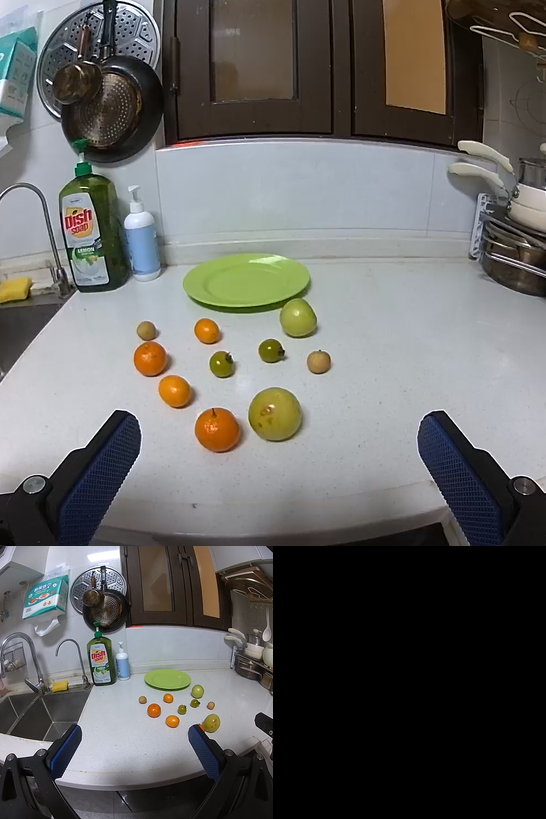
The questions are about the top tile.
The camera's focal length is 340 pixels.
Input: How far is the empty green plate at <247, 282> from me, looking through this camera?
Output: It's about 606 mm away.
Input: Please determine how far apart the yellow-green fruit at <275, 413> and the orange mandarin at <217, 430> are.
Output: Somewhere around 53 mm.
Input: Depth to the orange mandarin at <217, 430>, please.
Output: Estimated at 264 mm.
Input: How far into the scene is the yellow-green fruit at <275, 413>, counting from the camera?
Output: 272 mm from the camera.
